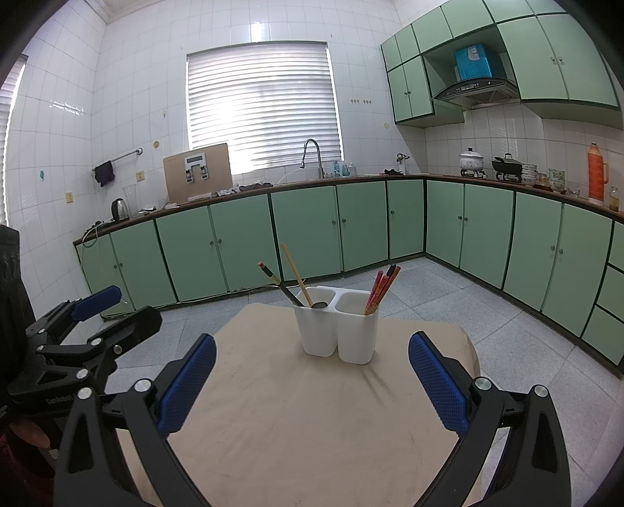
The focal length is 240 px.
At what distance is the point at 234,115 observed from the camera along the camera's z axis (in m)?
1.81

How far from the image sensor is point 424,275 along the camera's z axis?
1.81 m

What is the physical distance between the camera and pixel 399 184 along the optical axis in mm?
1858

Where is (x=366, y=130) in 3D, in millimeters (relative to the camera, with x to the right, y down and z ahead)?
(567, -1399, 2159)

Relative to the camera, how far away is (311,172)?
7.148 feet

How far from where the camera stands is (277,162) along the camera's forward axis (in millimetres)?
2067

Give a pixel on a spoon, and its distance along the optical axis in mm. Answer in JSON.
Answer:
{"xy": [320, 304], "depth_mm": 398}

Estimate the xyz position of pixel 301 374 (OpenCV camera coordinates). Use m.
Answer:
(-0.019, 0.202, 0.414)

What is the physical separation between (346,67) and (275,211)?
5.966ft

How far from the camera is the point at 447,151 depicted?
2077 millimetres

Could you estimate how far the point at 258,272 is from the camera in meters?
1.79

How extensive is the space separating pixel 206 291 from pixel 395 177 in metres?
1.79

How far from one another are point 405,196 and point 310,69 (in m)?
1.59

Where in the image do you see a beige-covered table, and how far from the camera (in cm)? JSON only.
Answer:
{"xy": [296, 421], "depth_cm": 31.6}

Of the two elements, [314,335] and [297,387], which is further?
[314,335]

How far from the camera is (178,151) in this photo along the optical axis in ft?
5.78

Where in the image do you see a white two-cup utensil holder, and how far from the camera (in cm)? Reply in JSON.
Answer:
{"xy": [338, 327], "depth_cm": 40.4}

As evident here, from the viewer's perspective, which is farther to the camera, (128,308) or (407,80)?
(407,80)

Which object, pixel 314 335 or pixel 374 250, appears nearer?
pixel 314 335

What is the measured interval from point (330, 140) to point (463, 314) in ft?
6.30
